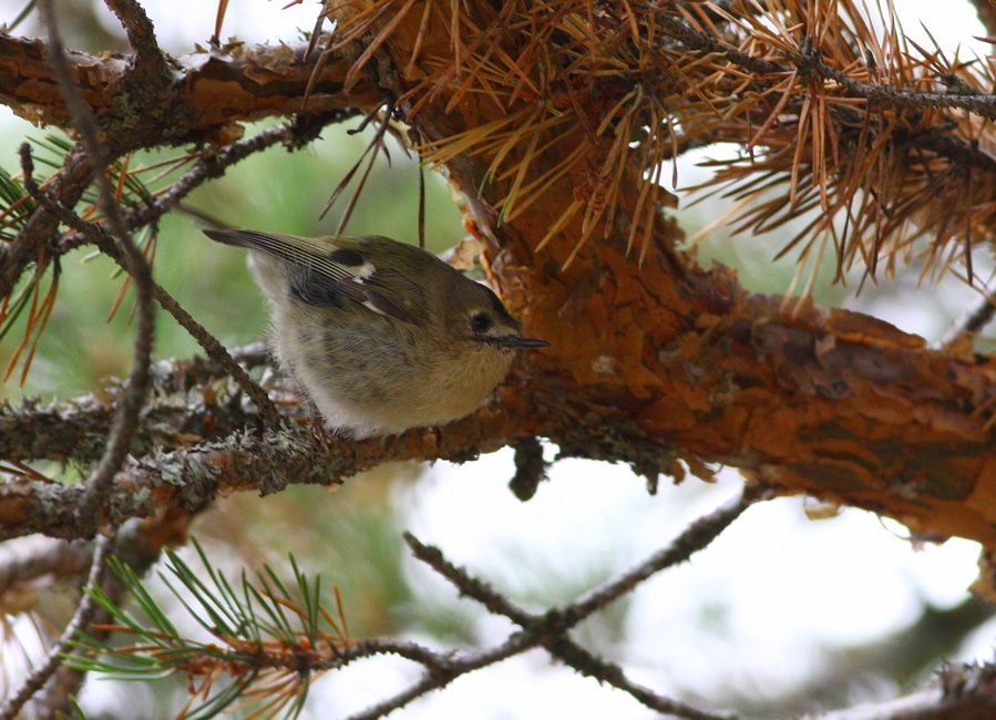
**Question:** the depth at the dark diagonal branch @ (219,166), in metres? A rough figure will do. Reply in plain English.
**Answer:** Measured from the camera, the dark diagonal branch @ (219,166) is 0.31 metres away.

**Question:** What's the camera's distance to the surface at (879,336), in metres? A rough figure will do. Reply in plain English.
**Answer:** Relative to the camera, the surface at (879,336) sits at a depth of 0.33 metres.

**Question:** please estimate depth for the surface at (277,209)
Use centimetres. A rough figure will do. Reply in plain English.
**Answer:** The z-distance from the camera to the surface at (277,209) is 42 centimetres.

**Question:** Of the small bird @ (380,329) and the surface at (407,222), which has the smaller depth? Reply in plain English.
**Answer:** Between the small bird @ (380,329) and the surface at (407,222), the one closer to the camera is the small bird @ (380,329).

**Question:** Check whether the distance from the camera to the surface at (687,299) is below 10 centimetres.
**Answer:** no

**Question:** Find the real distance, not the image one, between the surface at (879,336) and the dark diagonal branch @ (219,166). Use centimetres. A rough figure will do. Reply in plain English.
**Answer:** The real-world distance between the surface at (879,336) and the dark diagonal branch @ (219,166) is approximately 15 centimetres.

